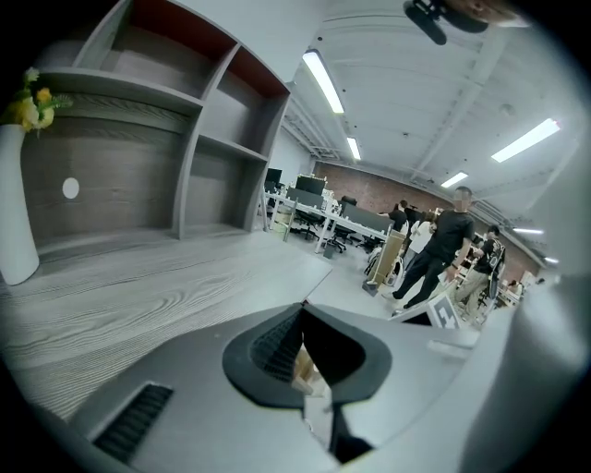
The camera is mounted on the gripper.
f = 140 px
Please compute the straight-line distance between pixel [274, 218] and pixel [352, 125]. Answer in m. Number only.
2.87

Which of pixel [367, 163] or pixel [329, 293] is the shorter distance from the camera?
pixel [329, 293]

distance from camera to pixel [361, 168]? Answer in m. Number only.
4.30

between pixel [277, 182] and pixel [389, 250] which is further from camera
pixel [277, 182]

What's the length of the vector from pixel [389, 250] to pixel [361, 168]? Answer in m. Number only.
3.75

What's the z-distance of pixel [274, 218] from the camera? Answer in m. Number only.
3.13

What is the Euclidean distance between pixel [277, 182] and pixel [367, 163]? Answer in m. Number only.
3.27

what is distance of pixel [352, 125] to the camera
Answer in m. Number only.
2.60

